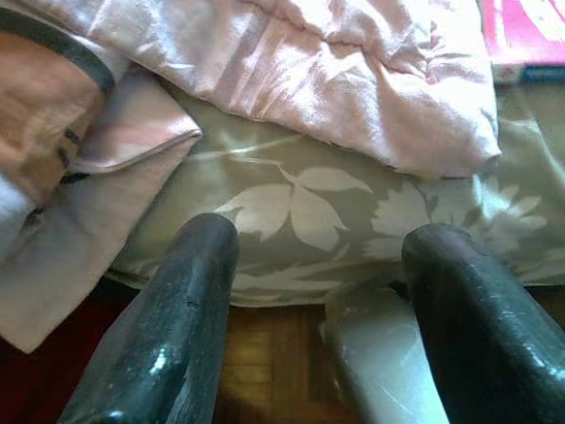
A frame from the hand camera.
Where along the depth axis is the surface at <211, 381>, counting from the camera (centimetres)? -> About 6.8 cm.
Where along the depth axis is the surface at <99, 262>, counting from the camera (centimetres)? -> About 22.6 cm.
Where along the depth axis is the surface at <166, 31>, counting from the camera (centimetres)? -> About 19.1 cm.
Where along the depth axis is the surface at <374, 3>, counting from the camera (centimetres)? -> About 19.3 cm.
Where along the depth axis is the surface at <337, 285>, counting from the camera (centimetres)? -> About 31.6 cm.
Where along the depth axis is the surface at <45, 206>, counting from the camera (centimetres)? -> About 19.5 cm.
